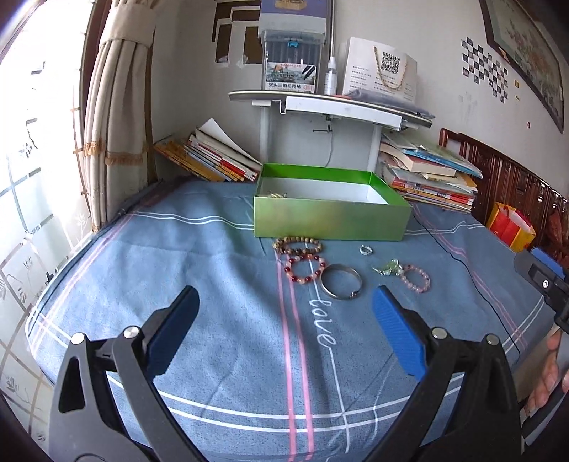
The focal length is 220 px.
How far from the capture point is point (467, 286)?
26.0cm

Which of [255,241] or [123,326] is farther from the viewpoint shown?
[255,241]

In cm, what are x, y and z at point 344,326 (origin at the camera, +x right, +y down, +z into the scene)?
(6.7, 11.3, 21.9)

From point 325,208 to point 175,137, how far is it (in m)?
0.53

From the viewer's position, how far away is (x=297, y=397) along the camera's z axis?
14.7 cm

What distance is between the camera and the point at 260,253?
1.072ft

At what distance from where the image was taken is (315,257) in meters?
0.32

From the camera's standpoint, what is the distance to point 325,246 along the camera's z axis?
0.35 m

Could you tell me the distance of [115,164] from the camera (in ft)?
1.08

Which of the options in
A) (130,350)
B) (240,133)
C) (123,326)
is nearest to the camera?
(130,350)

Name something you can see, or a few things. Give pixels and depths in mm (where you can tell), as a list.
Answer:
- ring (366,250)
- glossy green cardboard box (330,220): 349 mm
- shiny metal bangle (341,282)

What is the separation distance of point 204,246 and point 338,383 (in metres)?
0.27

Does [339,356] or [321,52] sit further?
[321,52]

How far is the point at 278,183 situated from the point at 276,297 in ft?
1.05

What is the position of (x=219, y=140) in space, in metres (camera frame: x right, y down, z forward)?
(-0.165, -0.218, 0.515)

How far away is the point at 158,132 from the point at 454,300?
2.514 feet

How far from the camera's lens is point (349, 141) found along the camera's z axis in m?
0.68

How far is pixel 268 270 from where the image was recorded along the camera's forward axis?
0.972ft
